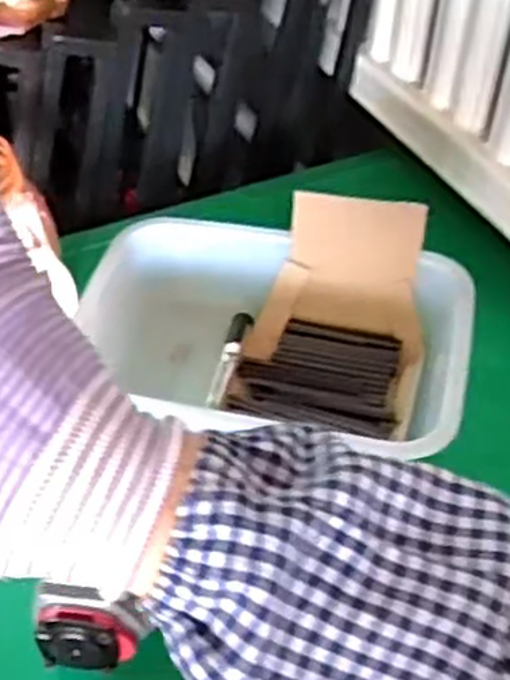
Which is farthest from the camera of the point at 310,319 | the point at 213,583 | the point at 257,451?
the point at 310,319

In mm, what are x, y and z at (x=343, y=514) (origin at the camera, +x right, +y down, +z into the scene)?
(28, 55, 293)

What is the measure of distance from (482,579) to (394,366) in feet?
1.474

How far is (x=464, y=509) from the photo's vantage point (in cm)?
31.2

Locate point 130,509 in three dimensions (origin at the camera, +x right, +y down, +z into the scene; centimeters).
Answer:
(-3.8, 5.2, 27.9)

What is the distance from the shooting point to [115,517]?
27.8 cm

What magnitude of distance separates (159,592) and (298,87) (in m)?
0.697

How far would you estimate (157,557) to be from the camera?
28.0cm

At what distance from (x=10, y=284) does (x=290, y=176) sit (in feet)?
2.204

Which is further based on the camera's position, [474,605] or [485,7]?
[485,7]

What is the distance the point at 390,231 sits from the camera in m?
0.723

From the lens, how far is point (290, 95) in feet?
2.965

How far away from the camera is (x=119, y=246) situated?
745 mm

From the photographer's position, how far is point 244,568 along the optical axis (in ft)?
0.890

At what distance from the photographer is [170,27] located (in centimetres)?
81.2

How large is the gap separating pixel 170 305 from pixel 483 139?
0.957ft

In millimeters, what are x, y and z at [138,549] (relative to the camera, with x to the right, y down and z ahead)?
(-36, 65, 280)

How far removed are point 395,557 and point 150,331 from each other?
19.23 inches

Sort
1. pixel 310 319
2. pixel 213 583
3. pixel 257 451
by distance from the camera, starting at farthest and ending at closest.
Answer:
pixel 310 319 → pixel 257 451 → pixel 213 583

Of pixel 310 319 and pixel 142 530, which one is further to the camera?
pixel 310 319

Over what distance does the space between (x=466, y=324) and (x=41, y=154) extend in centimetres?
39.3

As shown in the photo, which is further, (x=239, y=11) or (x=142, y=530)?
(x=239, y=11)

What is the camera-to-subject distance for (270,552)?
0.274 m
